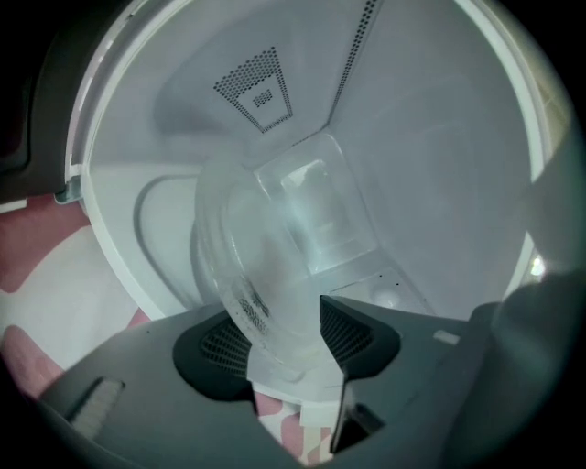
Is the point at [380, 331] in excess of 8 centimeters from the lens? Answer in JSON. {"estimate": false}
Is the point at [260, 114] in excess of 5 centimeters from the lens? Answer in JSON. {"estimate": true}
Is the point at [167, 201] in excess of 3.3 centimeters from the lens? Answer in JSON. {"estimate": true}
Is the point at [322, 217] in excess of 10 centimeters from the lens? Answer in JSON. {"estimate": true}
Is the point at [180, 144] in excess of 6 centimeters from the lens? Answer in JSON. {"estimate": true}
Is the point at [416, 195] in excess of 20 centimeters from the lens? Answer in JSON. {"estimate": false}
